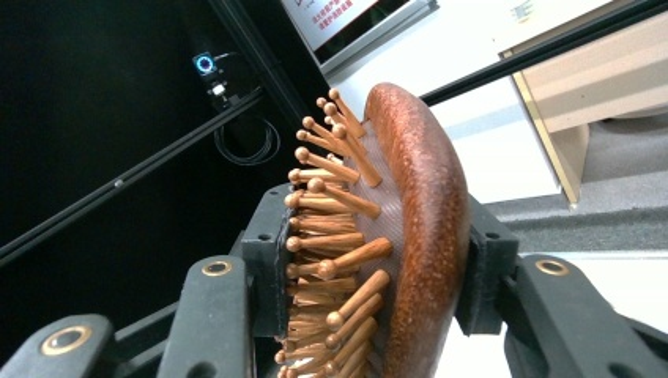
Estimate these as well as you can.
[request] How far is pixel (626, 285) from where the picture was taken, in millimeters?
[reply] about 351 mm
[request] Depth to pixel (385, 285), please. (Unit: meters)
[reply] about 0.081 m
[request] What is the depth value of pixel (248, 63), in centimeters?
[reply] about 138.5 cm
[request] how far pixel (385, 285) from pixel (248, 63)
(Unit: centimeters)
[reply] about 145.2 cm
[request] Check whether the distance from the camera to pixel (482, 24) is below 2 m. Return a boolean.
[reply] true
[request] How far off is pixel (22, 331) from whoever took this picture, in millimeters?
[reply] about 948 mm
